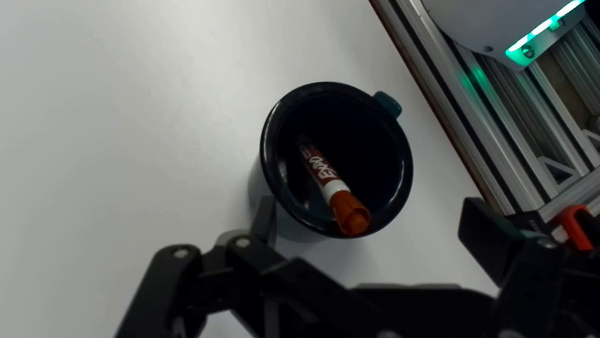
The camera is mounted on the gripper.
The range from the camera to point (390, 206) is 0.222 m.
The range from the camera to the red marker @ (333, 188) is 0.216 m.
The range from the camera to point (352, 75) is 0.348 m.
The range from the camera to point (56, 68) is 0.276 m.
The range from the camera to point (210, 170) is 0.285 m.
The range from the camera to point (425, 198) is 0.330 m.
